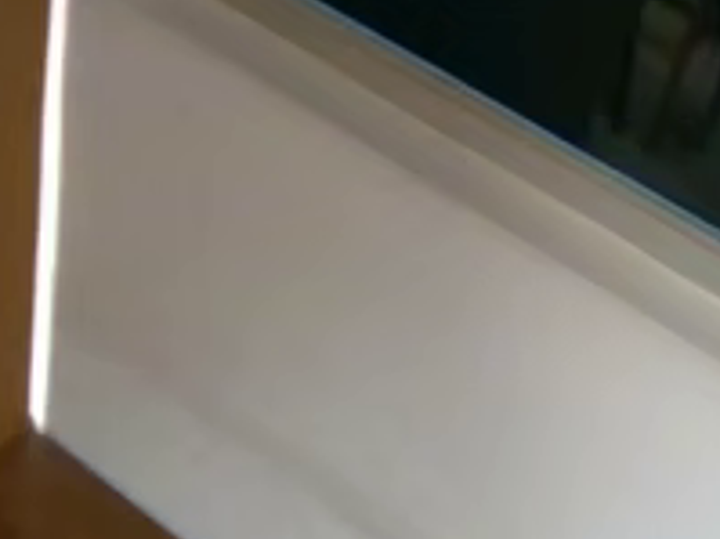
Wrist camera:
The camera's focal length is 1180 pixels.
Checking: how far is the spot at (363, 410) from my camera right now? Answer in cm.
68.3 cm

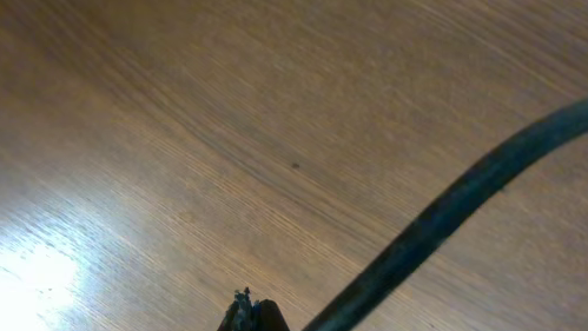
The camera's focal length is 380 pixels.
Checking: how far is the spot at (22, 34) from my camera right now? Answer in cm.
32.6 cm

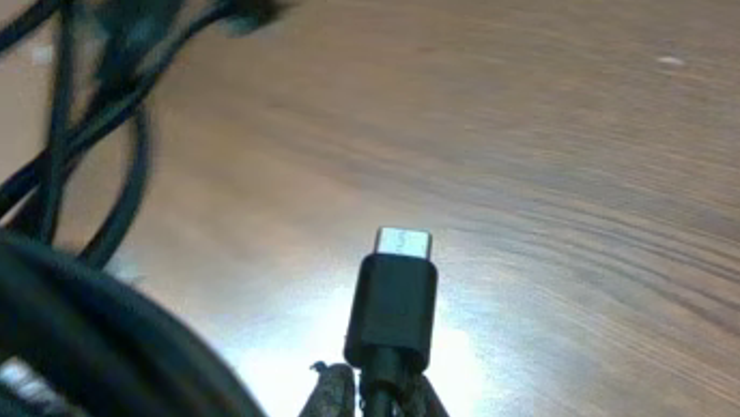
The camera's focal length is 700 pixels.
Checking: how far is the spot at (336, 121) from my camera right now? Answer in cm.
46.7 cm

